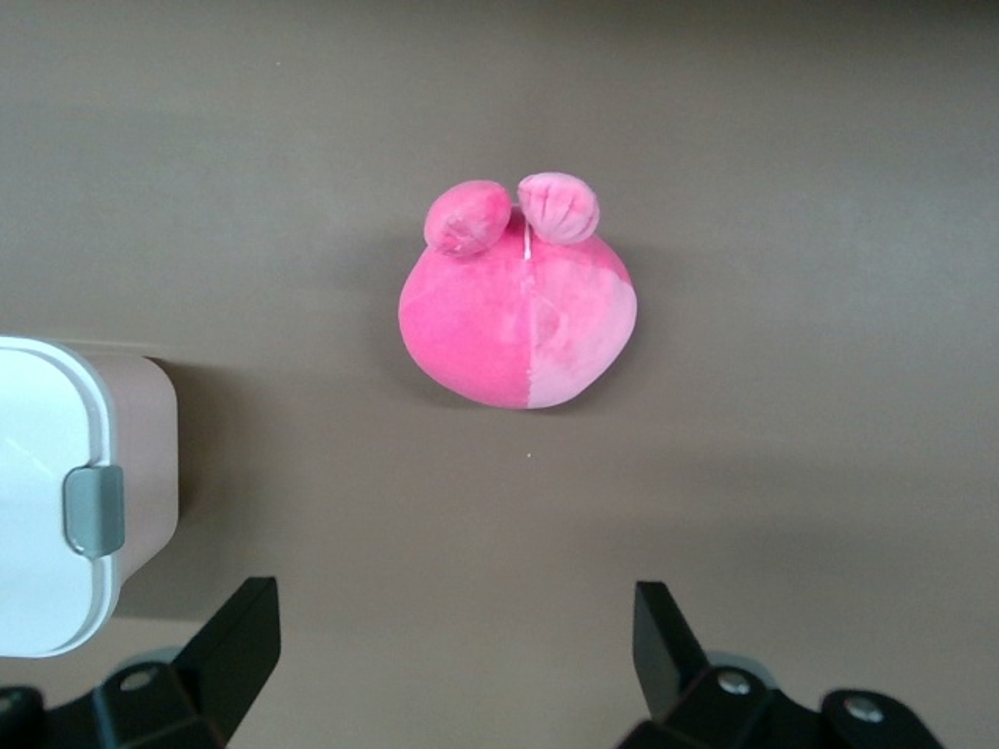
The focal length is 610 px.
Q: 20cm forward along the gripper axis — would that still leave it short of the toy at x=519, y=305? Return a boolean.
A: True
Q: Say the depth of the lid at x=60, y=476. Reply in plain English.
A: 42.2cm, roughly.
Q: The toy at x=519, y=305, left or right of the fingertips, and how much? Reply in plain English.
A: 2.4cm right to line up with the toy at x=519, y=305.
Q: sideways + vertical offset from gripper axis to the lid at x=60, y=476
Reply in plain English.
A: Aligning the claw with the lid at x=60, y=476 in the gripper's frame takes 30.0cm left and 4.1cm down.
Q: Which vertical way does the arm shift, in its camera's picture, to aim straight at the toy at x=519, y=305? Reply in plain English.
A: That's a move up.
